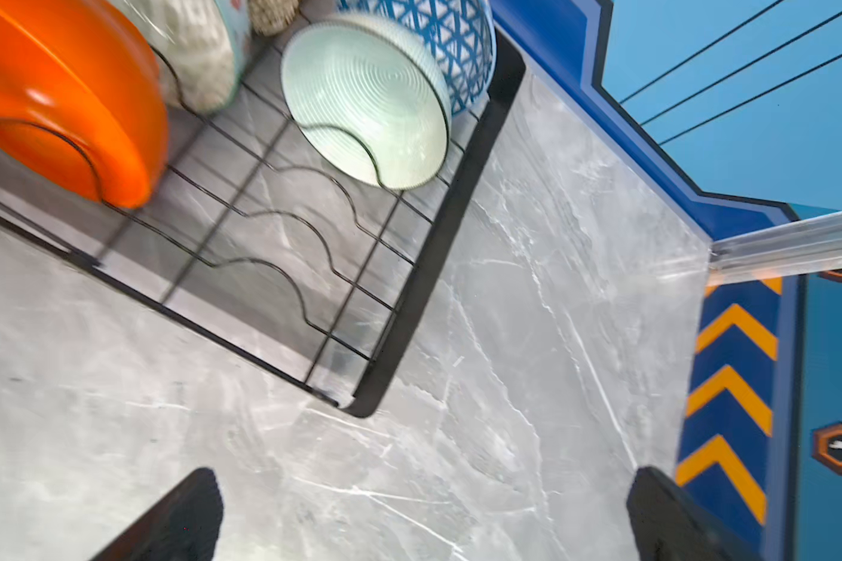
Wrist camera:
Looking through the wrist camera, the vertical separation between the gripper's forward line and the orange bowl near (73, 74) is 0.077 m up.
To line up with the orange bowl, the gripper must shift left.
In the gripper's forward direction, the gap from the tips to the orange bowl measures 0.106 m.
